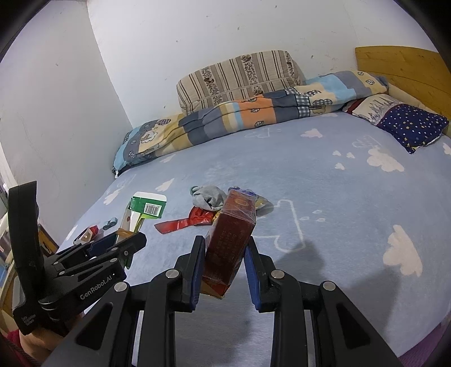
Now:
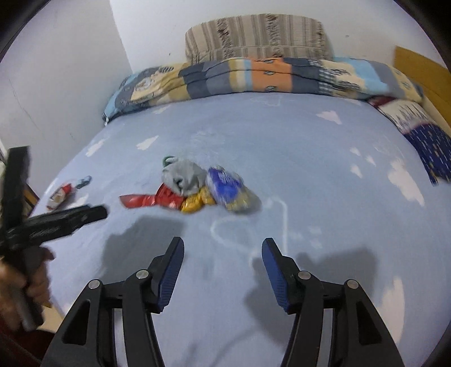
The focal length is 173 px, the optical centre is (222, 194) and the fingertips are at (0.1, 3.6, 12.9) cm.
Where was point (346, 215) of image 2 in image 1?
[339, 196]
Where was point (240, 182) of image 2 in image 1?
[254, 193]
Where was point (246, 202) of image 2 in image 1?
[263, 204]
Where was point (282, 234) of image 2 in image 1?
[294, 220]
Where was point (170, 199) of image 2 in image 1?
[201, 217]
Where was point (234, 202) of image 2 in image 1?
[253, 206]
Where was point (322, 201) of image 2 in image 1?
[318, 192]
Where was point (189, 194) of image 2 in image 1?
[218, 209]
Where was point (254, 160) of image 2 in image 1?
[260, 179]
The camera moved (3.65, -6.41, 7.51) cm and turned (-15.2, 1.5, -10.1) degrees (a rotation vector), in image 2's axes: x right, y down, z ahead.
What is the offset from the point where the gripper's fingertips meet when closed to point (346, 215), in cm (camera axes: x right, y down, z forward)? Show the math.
Same point in image 1: (339, 196)
Lens distortion: significant, but it mostly cancels in the depth
Corrected for the turn = (339, 196) rotated by (15.2, -1.5, 10.1) degrees = (336, 170)
Parallax in y = 170 - 215 = -45 px
Pixels from centre = 170 - 194 = -24 px
Depth = (focal length * move down - pixels from centre * move ahead) / parallax = (173 * (-6.41) - (-24) * 7.51) / (-45) = (-1108.93 - (-180.24)) / (-45) = -928.69 / (-45) = 20.6 cm
Right of the camera ≈ 18.4 cm
Down from the camera ≈ 3.2 cm
Offset = (right, down, depth) - fingertips = (18.4, 3.2, 20.6) - (0.1, 3.6, 12.9) = (18.3, -0.4, 7.7) cm
If I closed now, would that point be between the fingertips? no
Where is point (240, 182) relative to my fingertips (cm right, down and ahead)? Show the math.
Same point in image 1: (254, 193)
Lens distortion: small
Corrected for the turn = (254, 193) rotated by (15.2, -1.5, 10.1) degrees = (254, 152)
Parallax in y = 152 - 182 = -30 px
Pixels from centre = 152 - 194 = -42 px
Depth = (focal length * move down - pixels from centre * move ahead) / parallax = (173 * (-6.41) - (-42) * 7.51) / (-30) = (-1108.93 - (-315.42)) / (-30) = -793.51 / (-30) = 26.5 cm
Right of the camera = (x - centre x) * depth / focal length = (240 - 222) * 26.5 / 173 = 2.8 cm
Down from the camera = (y - centre y) * depth / focal length = (182 - 194) * 26.5 / 173 = -1.8 cm
Offset = (right, down, depth) - fingertips = (2.8, -1.8, 26.5) - (0.1, 3.6, 12.9) = (2.7, -5.4, 13.6) cm
If I closed now, would that point be between the fingertips? no
